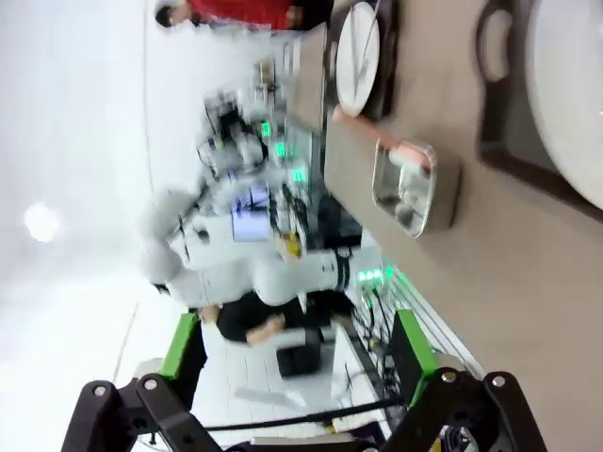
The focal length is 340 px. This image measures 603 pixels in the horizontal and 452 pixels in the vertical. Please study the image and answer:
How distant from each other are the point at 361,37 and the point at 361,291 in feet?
2.307

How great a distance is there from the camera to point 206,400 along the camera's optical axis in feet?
8.984

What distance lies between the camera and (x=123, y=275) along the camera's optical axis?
4.413 metres

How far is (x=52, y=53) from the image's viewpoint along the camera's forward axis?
11.246ft

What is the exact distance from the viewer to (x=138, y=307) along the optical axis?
12.658 feet

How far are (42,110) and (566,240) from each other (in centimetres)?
556.6

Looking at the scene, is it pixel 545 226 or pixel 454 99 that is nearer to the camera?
pixel 545 226

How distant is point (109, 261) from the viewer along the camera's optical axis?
463.9 cm

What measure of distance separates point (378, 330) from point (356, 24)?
89.3cm

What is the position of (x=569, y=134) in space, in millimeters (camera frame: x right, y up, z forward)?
(241, 88, 233)

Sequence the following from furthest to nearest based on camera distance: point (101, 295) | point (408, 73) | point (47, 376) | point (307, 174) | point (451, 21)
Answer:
point (101, 295) → point (47, 376) → point (307, 174) → point (408, 73) → point (451, 21)

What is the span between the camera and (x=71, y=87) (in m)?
3.741

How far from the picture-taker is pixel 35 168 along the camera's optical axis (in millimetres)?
3894

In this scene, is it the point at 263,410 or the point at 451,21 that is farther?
the point at 263,410

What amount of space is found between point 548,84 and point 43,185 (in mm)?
5630

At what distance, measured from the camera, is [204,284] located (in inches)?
36.64

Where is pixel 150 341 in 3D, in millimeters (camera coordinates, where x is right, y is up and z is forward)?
(-1706, -1223, 3399)

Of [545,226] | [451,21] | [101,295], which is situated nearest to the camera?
[545,226]

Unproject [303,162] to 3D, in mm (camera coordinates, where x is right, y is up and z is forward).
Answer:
(1, 428, 2091)

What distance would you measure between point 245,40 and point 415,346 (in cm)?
514.4

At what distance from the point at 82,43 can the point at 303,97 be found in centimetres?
390.2

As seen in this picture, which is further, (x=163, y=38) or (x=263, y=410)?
(x=163, y=38)

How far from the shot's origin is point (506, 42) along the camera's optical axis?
303 millimetres
